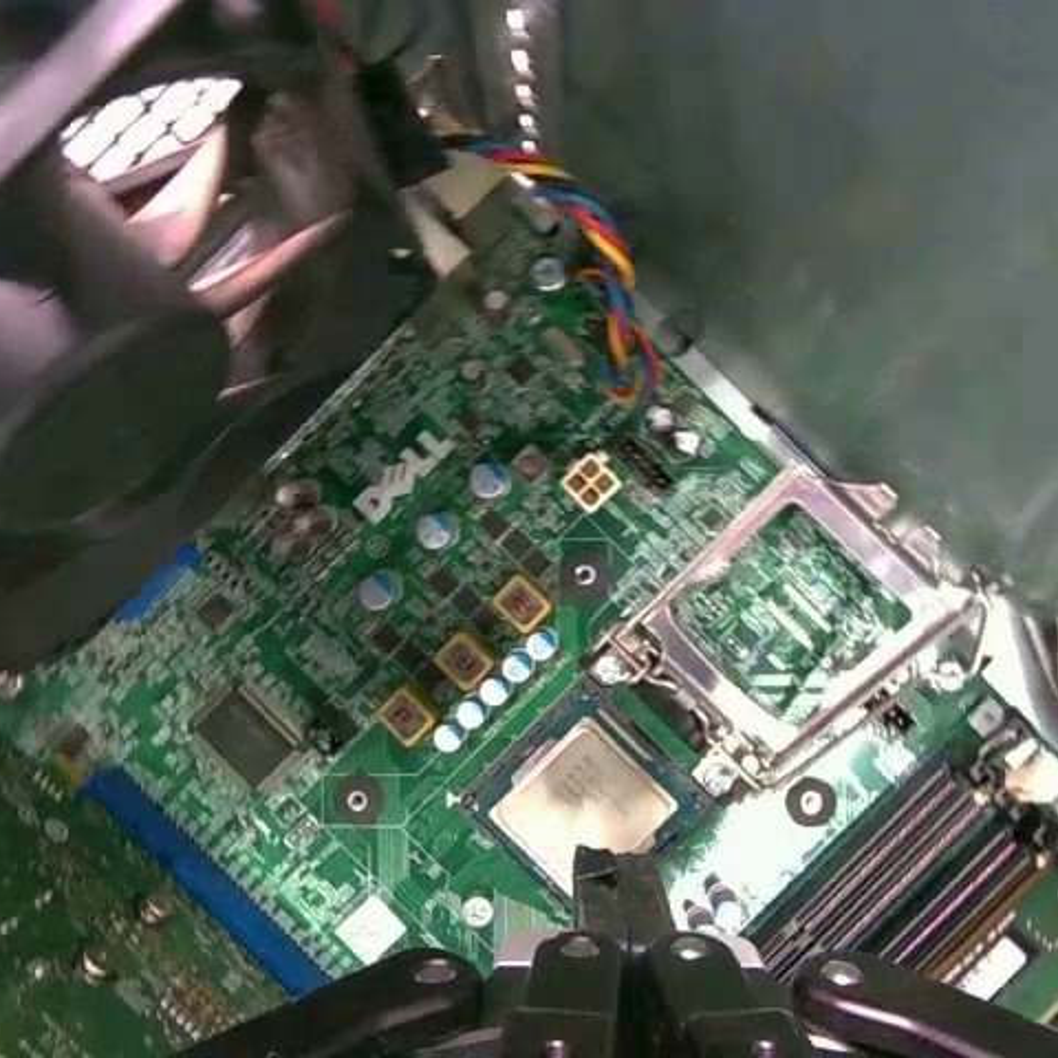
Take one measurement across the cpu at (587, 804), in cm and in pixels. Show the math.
Real span: about 3.4 cm
Opposite edges: (531, 861), (634, 758)
Span in the image = sqrt((634 - 531)^2 + (861 - 758)^2) = 146 px
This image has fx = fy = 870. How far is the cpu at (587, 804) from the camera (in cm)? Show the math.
Depth = focal length * real span / span in the image = 870 * 3.4 / 146 = 20.3 cm
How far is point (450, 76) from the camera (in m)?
0.171
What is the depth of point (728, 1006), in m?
0.097
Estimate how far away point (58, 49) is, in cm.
6.2
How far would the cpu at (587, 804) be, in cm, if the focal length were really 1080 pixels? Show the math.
Depth = focal length * real span / span in the image = 1080 * 3.4 / 146 = 25.2 cm
